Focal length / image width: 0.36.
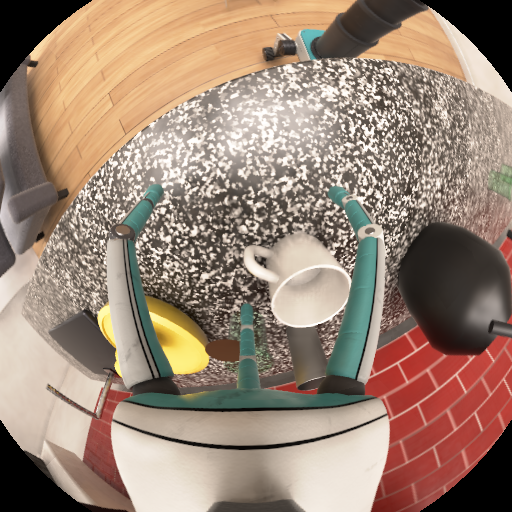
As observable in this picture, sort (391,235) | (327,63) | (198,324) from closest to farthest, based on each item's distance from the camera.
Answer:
(327,63), (391,235), (198,324)

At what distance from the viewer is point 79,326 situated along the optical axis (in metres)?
0.292

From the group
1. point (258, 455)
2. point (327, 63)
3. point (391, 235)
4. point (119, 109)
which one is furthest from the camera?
point (119, 109)

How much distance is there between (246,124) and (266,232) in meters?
0.132

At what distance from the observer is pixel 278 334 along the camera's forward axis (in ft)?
1.101

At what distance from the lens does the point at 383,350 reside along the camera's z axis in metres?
0.407

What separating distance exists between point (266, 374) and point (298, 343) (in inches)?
9.80

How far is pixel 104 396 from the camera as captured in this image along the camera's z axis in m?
0.329

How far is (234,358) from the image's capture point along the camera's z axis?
20.7 cm

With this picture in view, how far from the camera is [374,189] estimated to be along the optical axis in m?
0.202

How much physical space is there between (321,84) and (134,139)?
0.749ft

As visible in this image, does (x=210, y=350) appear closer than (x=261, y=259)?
Yes

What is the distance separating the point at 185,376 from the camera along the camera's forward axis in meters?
0.437

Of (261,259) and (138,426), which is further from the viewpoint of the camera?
(261,259)

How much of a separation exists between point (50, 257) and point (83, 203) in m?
0.206

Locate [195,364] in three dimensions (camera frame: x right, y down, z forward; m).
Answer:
(-0.121, 0.217, 0.308)

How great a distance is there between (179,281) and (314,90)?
31.3 cm

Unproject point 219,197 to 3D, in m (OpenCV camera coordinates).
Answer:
(-0.042, -0.068, 0.201)

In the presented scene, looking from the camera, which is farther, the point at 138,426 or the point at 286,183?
the point at 286,183

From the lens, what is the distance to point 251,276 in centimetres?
26.0

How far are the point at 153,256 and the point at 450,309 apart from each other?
43.0 centimetres

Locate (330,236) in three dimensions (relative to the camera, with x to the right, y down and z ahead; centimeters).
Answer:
(10.2, -2.7, 23.5)

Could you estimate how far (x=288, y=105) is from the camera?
15.1 centimetres
